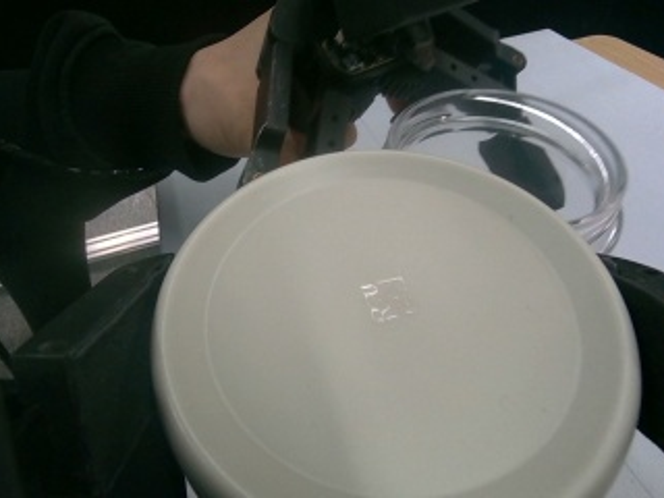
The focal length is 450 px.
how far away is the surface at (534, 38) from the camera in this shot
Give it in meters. 0.539
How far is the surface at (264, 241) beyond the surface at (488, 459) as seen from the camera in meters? 0.024
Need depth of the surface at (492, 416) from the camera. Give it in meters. 0.064
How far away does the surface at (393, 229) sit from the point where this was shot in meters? 0.086
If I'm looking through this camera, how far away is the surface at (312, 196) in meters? 0.091
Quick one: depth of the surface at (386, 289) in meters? 0.078
